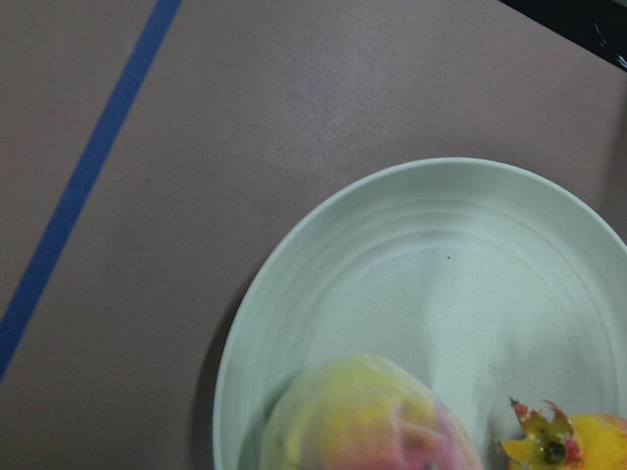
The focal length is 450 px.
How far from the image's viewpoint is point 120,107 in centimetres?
20.6

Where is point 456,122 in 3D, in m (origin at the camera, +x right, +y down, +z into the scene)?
(0.077, -0.060, 0.244)

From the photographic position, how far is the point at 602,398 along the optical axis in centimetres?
23.6

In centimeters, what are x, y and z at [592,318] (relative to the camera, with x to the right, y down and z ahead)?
(14.7, 4.5, 23.9)

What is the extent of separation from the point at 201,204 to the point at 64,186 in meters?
0.059

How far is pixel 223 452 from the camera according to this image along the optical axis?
0.174m

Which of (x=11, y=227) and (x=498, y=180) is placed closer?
(x=11, y=227)

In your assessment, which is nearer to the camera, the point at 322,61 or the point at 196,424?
the point at 196,424

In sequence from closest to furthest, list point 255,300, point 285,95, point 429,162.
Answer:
point 255,300 → point 429,162 → point 285,95

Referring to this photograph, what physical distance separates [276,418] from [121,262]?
3.73 inches

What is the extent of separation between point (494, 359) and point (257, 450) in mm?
126

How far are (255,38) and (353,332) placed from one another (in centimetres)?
15.1

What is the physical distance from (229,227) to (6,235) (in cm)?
9.3

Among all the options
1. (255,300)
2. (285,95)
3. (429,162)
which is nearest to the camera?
(255,300)

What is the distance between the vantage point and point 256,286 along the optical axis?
18.0cm

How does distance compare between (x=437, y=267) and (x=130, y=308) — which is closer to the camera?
(x=130, y=308)

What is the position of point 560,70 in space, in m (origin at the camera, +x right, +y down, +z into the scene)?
(0.145, -0.096, 0.264)

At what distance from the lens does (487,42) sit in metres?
0.254

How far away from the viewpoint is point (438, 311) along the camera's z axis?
0.741ft

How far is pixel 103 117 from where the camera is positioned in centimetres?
20.4

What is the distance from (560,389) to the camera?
236mm

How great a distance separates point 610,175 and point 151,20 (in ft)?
0.869

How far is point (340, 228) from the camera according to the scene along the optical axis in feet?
0.666
